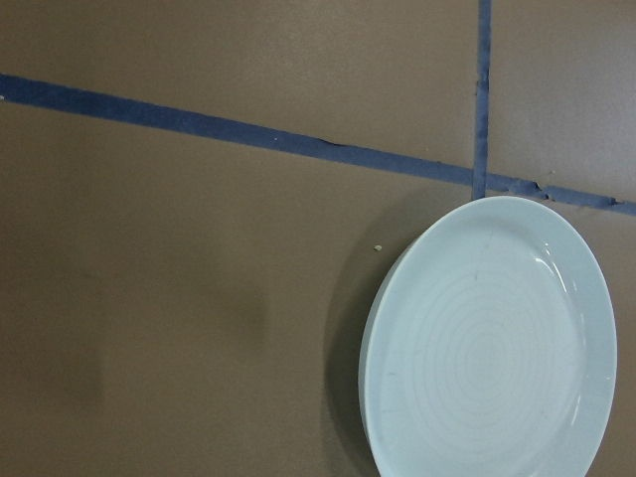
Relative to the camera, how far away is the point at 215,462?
0.199 metres

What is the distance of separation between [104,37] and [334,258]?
0.448 feet

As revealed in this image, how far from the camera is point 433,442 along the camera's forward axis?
248mm

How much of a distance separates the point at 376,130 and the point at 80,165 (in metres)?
0.139

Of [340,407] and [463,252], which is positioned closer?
[340,407]

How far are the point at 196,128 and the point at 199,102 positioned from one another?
11 mm

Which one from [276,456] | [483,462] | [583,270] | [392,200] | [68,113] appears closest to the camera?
[68,113]

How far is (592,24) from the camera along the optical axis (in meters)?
0.321

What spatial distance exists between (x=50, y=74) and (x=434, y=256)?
192 millimetres

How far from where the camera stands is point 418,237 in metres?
0.229

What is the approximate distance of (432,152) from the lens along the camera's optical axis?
0.837 feet

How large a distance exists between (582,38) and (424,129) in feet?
0.520

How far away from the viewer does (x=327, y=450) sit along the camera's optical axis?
8.77 inches

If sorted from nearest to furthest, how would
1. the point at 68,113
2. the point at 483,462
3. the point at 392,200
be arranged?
the point at 68,113, the point at 392,200, the point at 483,462

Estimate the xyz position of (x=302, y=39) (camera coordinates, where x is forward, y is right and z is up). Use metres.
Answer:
(0.222, -0.008, 0.097)

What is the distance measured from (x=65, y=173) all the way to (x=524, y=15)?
0.279m

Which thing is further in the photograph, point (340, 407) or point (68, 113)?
point (340, 407)

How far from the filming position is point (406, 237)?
247 millimetres

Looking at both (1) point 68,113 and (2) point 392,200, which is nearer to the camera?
(1) point 68,113

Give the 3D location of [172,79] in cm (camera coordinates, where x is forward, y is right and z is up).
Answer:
(19.5, -6.2, 6.8)

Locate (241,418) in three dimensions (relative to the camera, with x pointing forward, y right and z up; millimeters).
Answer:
(205, -34, -79)

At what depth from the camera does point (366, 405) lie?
0.215 m

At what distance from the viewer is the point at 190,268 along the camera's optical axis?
0.196m
